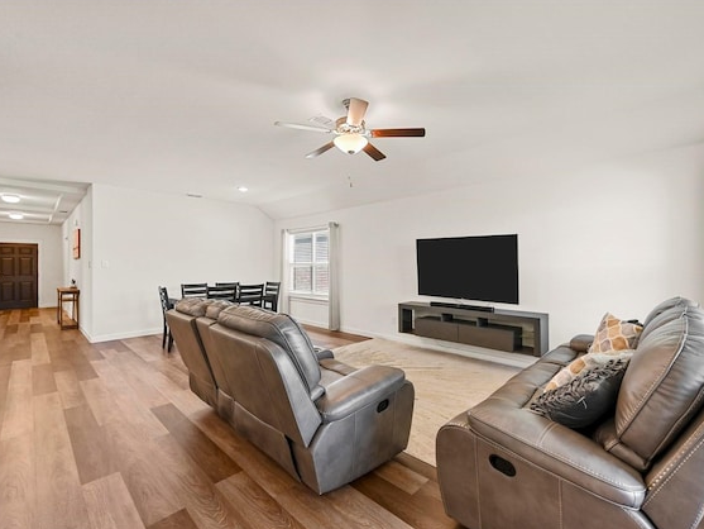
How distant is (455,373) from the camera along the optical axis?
12.1ft

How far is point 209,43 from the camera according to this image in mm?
2038

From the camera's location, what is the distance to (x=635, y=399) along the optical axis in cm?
110

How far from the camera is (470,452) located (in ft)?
4.43

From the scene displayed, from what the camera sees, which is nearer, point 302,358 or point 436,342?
point 302,358

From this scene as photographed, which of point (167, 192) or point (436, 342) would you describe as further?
point (167, 192)

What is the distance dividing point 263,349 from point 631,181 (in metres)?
3.73

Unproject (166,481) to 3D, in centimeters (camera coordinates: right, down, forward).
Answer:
(-104, 122, 194)

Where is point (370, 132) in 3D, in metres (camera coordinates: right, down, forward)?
(0.16, -1.06, 2.67)

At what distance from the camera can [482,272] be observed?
13.4 feet

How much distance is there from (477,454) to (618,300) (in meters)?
2.88

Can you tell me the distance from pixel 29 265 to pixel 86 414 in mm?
9639

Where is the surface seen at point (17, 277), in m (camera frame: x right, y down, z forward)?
(-8.89, 0.36, 9.44)

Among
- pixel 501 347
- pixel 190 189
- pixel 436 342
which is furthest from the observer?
pixel 190 189

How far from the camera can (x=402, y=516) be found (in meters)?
1.60

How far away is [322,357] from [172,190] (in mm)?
4851

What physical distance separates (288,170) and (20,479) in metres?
3.80

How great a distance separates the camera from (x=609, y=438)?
3.83 ft

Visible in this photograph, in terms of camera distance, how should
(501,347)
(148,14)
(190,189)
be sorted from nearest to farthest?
(148,14)
(501,347)
(190,189)

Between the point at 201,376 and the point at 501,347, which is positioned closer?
the point at 201,376

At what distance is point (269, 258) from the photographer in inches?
308

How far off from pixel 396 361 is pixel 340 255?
2589 millimetres

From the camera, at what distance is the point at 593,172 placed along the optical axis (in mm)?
3367
